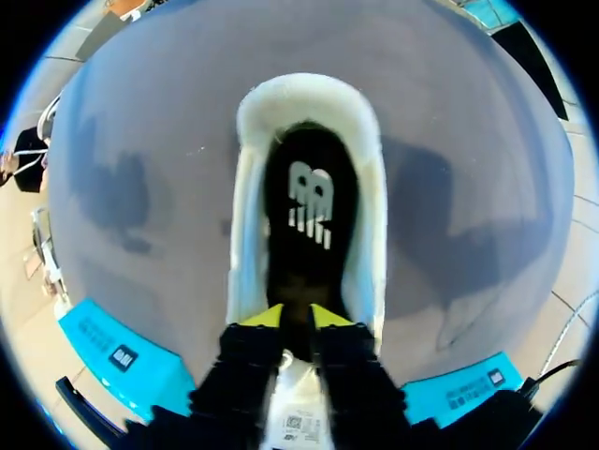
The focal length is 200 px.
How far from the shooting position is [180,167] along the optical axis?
170 mm

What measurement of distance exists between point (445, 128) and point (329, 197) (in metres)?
0.149

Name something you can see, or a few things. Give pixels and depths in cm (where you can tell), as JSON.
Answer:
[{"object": "dark insole", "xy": [305, 244], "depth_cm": 13.8}, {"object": "white printed tag", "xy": [297, 427]}]

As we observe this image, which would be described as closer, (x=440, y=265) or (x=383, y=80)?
(x=383, y=80)

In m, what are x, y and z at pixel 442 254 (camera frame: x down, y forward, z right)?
(0.027, 0.172, 0.156)

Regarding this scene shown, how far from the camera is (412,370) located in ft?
0.738

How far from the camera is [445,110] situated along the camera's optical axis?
5.19 inches

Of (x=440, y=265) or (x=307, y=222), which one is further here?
(x=440, y=265)

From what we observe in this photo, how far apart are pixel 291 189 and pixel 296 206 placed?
1.2cm

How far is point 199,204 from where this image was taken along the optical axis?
0.179m

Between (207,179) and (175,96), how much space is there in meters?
0.112

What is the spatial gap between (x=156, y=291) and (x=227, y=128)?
231 mm

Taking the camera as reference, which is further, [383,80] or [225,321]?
[225,321]

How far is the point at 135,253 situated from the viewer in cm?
20.5

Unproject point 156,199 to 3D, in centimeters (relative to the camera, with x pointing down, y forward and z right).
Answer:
(-3.4, 18.2, -16.0)

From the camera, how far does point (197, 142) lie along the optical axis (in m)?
0.163

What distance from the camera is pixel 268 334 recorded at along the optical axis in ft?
0.274

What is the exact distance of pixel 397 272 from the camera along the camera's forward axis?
18.1 centimetres
